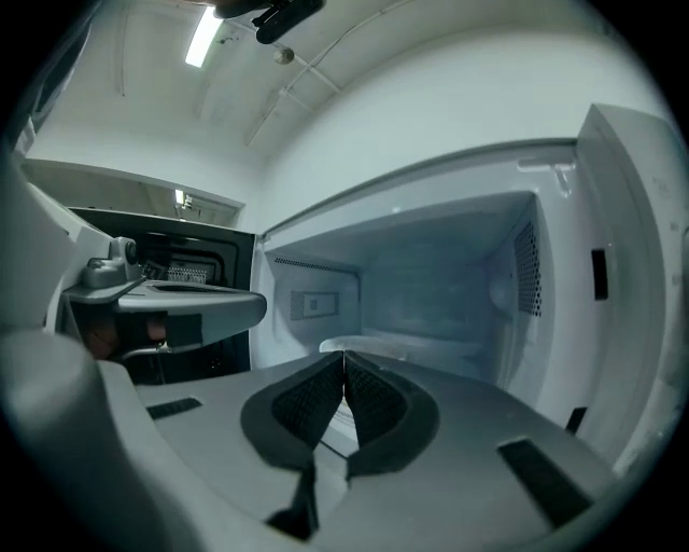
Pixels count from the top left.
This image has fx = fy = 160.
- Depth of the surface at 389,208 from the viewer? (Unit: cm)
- Looks like 10.1 cm.
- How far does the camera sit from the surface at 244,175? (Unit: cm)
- It's roughly 187.9 cm from the lens.
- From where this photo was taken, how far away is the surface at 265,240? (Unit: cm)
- 21.8 cm.
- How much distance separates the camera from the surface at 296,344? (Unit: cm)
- It's roughly 27.4 cm from the lens.
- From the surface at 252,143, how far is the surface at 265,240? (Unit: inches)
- Somewhere around 106.6 in.
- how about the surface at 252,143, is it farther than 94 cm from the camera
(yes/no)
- Yes.
